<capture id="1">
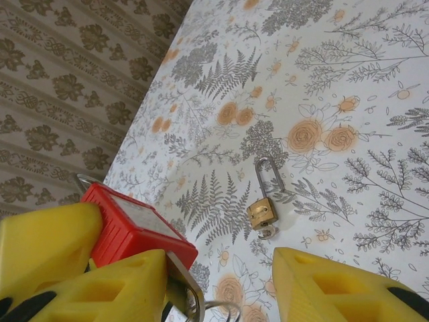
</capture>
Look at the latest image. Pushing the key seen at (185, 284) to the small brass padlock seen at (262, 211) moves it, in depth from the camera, farther
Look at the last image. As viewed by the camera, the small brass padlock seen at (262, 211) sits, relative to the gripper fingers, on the right.
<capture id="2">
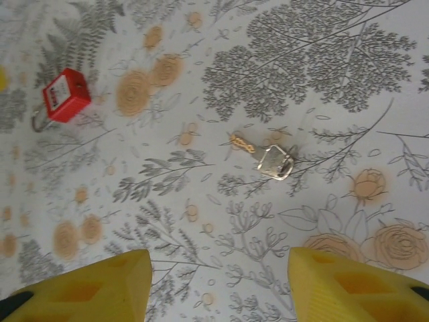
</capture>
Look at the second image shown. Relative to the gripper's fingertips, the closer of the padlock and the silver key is the silver key.
